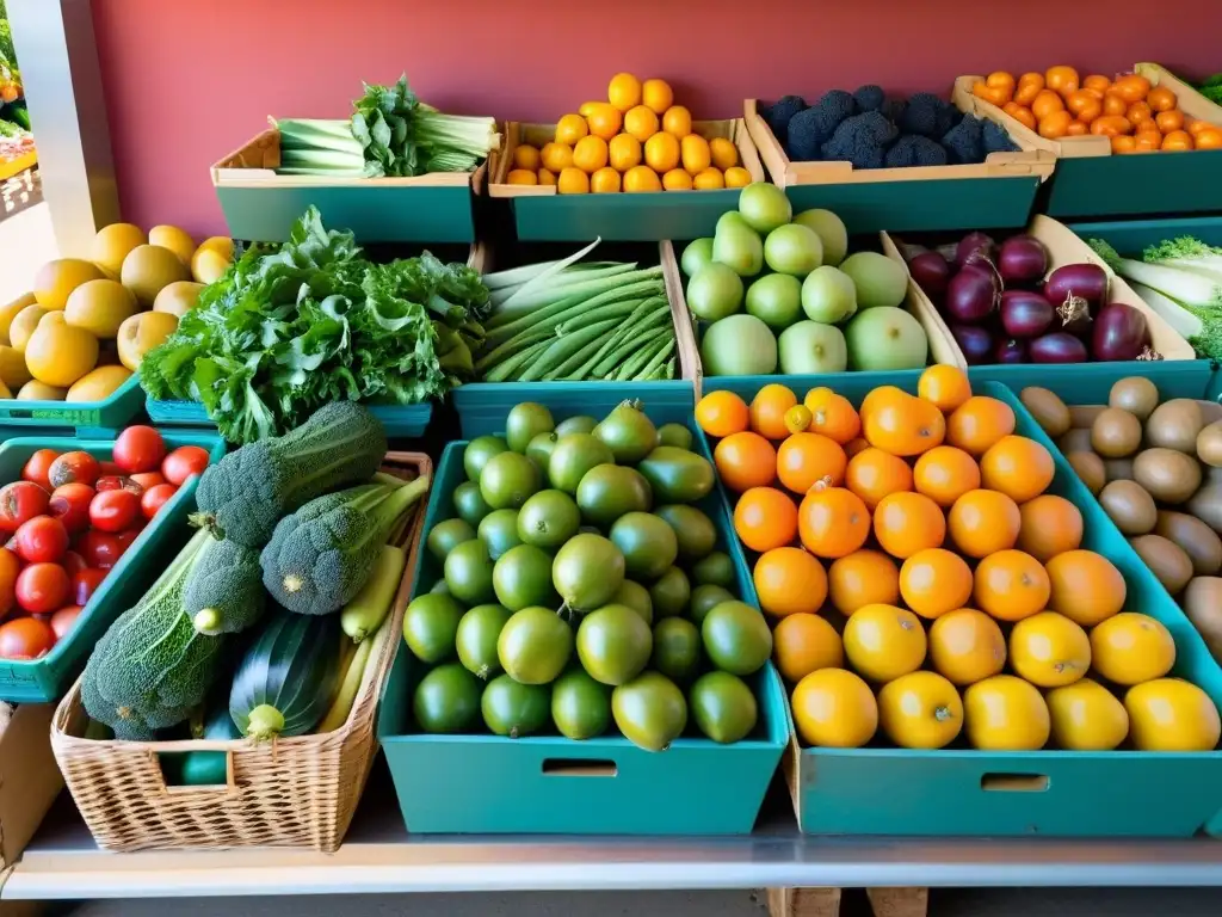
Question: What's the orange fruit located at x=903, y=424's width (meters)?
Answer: roughly 0.080 m

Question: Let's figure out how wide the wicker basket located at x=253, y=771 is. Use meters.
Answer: Best guess: 0.274 m.

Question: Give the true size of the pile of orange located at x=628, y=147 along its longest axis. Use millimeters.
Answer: It measures roughly 311 mm.

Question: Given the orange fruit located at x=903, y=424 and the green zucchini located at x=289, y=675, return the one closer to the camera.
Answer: The nearer one is the green zucchini.

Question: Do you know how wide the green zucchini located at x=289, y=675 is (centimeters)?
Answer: The green zucchini located at x=289, y=675: about 7.9 cm.

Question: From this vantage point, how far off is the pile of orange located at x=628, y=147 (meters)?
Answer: Around 1.549 m.

